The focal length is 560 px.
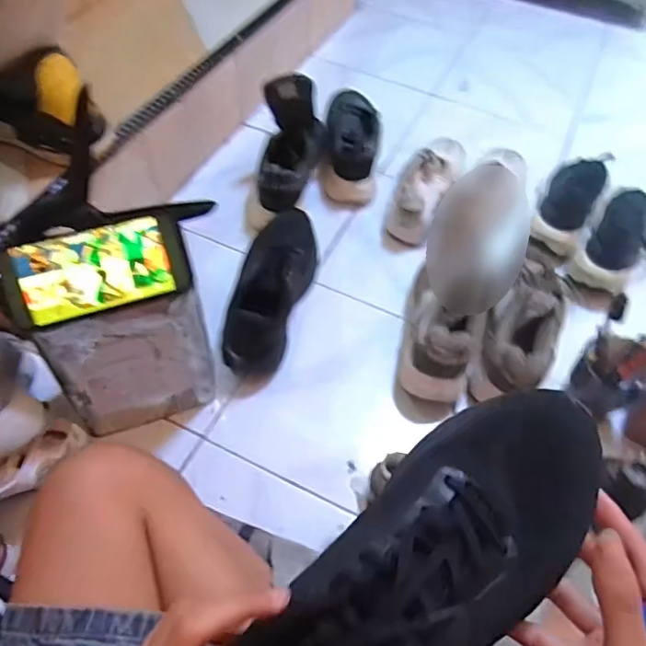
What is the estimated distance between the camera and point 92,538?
1.454ft

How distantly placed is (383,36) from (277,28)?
1.041 feet

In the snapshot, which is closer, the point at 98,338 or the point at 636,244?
the point at 98,338

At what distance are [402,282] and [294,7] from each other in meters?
0.67

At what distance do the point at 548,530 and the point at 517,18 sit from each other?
4.761ft

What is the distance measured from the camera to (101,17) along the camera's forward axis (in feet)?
3.44

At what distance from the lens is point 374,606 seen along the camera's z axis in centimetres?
26.7

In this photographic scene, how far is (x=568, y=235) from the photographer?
2.845 feet

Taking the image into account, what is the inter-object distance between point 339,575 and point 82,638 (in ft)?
0.84

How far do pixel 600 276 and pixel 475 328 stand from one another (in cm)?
23.9

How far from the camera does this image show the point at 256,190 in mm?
946

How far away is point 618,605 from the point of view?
27.8 cm

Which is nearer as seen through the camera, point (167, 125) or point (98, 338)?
point (98, 338)

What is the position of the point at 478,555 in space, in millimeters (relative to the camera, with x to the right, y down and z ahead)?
(84, 125, 300)

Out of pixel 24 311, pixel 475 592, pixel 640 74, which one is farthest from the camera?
pixel 640 74

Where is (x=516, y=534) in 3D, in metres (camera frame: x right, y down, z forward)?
(0.109, 0.119, 0.312)

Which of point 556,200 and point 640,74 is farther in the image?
point 640,74

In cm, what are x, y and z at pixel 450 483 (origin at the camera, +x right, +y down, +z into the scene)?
(7.2, 9.1, 31.4)

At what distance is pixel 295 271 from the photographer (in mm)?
764

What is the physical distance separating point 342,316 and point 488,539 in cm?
55.3

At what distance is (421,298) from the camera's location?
801mm

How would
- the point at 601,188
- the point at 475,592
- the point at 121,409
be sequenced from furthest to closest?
the point at 601,188 → the point at 121,409 → the point at 475,592

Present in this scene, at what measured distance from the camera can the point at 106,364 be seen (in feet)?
1.96
